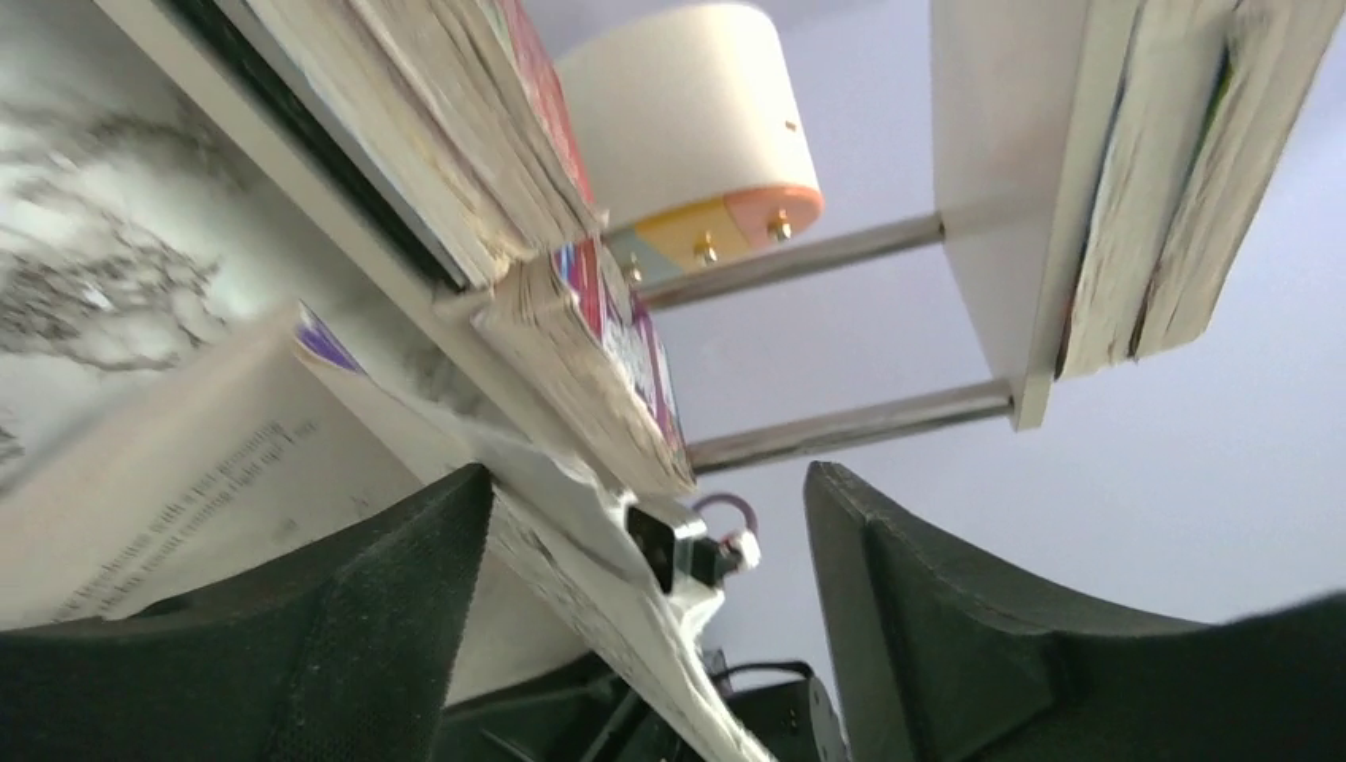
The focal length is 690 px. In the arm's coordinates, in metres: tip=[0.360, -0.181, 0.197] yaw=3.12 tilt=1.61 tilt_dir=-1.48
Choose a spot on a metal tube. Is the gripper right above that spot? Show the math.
Metal tube: pixel (805, 261)
Going straight down, the gripper lands at: (533, 500)
Gap right in the picture ≈ 0.212 m
Gap up in the picture ≈ 0.371 m
Picture right, in the arm's axes = (cos(yaw), sin(yaw)) = (cos(3.12), sin(3.12)) = (-1.000, 0.022)
Picture up, in the arm's axes = (-sin(yaw), cos(yaw)) = (-0.022, -1.000)
Move = gap right × picture right + gap up × picture up = 0.212 × (-1.000, 0.022) + 0.371 × (-0.022, -1.000) = (-0.220, -0.366) m
Target = tip + move = (0.360, -0.181) + (-0.220, -0.366) = (0.140, -0.547) m
Distance to move = √((-0.220)² + (-0.366)²) = 0.427 m
Lined up (within 0.02 m)? 0.427 ≥ 0.02, so no
